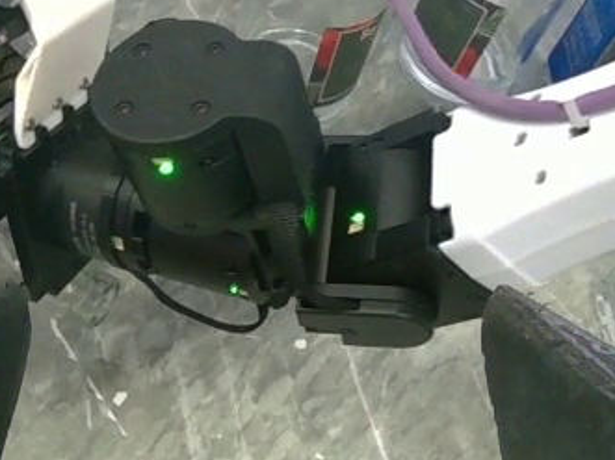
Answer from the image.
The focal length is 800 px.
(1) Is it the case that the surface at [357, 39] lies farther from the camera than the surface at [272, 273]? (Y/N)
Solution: Y
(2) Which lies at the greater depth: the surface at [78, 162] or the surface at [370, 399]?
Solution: The surface at [370, 399]
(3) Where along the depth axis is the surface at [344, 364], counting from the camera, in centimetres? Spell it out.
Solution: Fifty centimetres
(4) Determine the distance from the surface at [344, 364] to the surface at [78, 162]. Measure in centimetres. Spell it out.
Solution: Twenty-two centimetres
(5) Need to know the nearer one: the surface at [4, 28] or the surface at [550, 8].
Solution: The surface at [4, 28]
